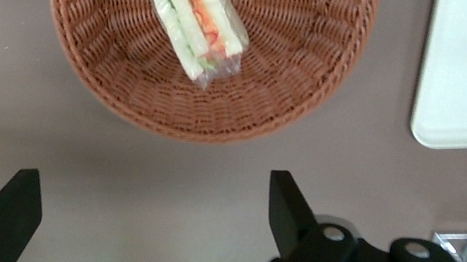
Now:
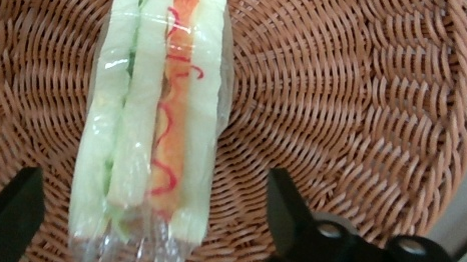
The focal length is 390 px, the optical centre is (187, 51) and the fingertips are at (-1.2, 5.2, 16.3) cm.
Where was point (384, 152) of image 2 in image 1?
[335, 5]
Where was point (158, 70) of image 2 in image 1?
out of view
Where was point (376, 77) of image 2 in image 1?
out of view
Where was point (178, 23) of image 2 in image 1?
out of view
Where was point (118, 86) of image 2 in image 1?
[172, 15]
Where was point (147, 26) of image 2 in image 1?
out of view
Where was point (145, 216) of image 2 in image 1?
[214, 54]
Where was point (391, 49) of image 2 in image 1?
out of view
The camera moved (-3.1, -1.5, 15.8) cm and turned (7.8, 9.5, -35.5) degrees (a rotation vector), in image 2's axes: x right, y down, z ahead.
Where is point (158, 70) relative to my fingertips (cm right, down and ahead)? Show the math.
Same point in image 1: out of view, so can't triangulate
Depth by eye: about 14.6 cm
Right of the camera = (x - centre x) * depth / focal length = (158 - 187) * 14.6 / 390 = -1.1 cm
Down from the camera = (y - centre y) * depth / focal length = (70 - 51) * 14.6 / 390 = 0.7 cm
Offset = (right, down, depth) - fingertips = (-1.1, 0.7, 14.6) - (-1.2, 5.2, 16.3) = (0.1, -4.5, -1.7) cm
Would closing now pinch that exact spot? no
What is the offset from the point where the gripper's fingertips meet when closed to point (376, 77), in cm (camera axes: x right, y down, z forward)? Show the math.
Same point in image 1: out of view, so can't triangulate
Depth by eye: about 23.2 cm
Right of the camera = (x - centre x) * depth / focal length = (376 - 187) * 23.2 / 390 = 11.2 cm
Down from the camera = (y - centre y) * depth / focal length = (77 - 51) * 23.2 / 390 = 1.5 cm
Offset = (right, down, depth) - fingertips = (11.2, 1.5, 23.2) - (-1.2, 5.2, 16.3) = (12.4, -3.7, 6.9) cm
Would closing now pinch that exact spot? no
